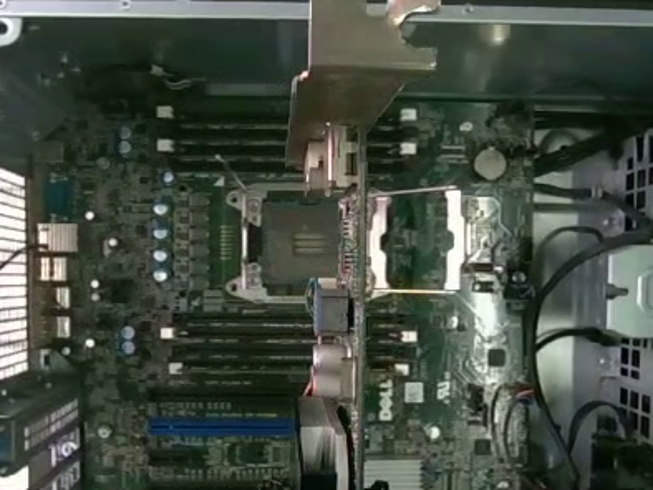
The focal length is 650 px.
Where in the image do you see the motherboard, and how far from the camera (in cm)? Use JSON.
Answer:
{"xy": [198, 237], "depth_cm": 40.8}

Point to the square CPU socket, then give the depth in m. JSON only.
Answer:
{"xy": [267, 237], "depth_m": 0.411}

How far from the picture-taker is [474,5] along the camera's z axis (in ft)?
0.901

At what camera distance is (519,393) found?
0.403 metres

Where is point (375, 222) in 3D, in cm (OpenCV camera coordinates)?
(3.0, -1.3, 40.9)

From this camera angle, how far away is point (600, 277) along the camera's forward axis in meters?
0.352

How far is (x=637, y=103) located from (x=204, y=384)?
32.4cm

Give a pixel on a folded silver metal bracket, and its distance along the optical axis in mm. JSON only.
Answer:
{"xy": [355, 57], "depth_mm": 119}

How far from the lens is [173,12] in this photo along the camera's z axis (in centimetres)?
26.8

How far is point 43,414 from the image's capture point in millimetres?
332

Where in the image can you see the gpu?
(338, 338)

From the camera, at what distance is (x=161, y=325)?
15.98 inches

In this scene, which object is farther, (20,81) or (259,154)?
(259,154)

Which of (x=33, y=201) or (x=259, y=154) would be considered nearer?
(x=33, y=201)

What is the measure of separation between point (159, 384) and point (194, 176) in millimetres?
134

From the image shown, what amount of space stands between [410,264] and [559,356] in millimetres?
119

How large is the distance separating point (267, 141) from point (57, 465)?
23.0cm

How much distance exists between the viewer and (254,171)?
16.31 inches

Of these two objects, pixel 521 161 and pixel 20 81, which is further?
pixel 521 161

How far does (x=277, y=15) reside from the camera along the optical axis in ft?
0.889

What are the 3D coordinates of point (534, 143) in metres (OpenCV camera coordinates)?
(0.133, -0.064, 0.432)
